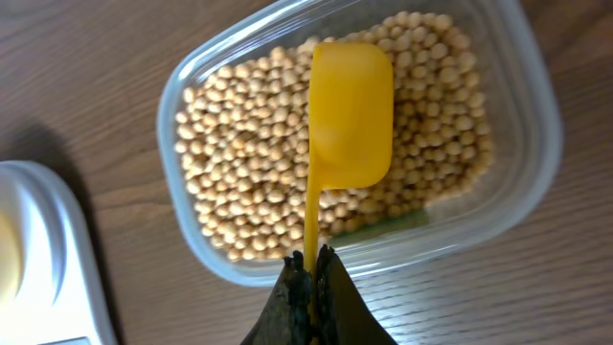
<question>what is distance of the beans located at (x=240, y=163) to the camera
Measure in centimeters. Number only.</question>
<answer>14.9</answer>
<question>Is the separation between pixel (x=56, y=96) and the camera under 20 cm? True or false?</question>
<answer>False.</answer>
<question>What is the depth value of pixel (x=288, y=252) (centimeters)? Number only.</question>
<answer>14.0</answer>
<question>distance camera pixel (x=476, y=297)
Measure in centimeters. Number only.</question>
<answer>17.7</answer>
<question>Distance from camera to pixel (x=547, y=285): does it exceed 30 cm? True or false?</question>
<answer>False.</answer>
